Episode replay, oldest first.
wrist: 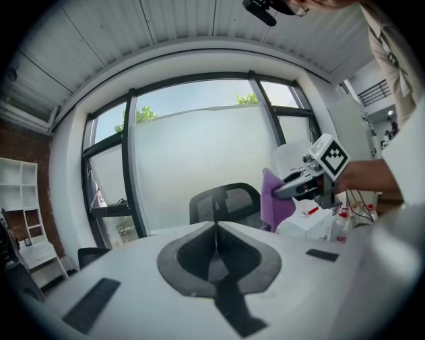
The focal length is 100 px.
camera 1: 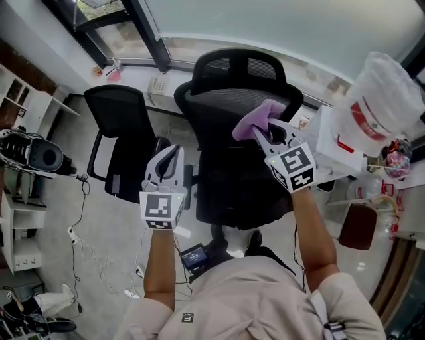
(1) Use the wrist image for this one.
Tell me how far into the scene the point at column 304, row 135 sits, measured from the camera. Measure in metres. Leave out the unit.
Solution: 1.144
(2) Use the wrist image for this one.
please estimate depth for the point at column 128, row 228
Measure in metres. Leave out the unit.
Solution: 0.970
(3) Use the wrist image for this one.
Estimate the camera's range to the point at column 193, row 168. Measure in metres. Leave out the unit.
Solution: 1.016
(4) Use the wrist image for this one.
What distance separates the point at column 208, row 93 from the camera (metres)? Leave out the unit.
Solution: 1.100
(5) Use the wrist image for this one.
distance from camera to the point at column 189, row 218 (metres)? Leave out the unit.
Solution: 0.976
